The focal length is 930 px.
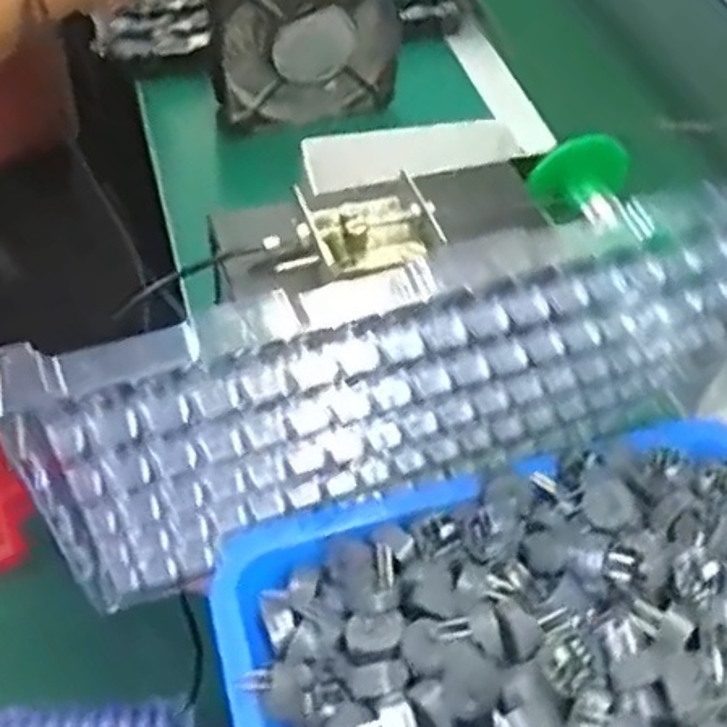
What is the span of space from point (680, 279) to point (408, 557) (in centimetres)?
20.0

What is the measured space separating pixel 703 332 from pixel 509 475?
136mm

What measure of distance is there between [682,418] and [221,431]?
1.032 ft

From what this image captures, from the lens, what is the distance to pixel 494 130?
731 mm

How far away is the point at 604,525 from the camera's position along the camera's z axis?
1.617 feet

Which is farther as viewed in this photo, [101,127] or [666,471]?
[101,127]

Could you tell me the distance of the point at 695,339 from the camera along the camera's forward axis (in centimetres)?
52.3

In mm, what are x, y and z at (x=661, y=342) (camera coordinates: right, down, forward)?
(165, -12, 510)

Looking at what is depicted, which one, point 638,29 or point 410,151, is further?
point 638,29

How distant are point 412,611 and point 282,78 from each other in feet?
1.56

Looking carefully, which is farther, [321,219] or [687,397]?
[687,397]

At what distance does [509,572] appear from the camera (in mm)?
493

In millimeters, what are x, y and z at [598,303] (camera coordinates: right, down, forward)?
(112, -29, 440)

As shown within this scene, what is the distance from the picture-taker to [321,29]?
0.73 m

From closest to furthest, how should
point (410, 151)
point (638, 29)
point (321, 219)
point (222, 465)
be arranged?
point (222, 465) < point (321, 219) < point (410, 151) < point (638, 29)

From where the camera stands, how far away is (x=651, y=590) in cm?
46.3

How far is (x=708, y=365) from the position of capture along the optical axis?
1.802 feet

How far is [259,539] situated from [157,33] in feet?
1.75

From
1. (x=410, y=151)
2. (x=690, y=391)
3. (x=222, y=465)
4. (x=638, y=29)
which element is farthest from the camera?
(x=638, y=29)

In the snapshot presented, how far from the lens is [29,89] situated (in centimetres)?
76.6

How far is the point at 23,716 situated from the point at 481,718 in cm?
82.8

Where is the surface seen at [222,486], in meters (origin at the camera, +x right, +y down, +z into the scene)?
(-0.067, 0.058, 0.452)

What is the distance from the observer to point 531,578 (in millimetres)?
503
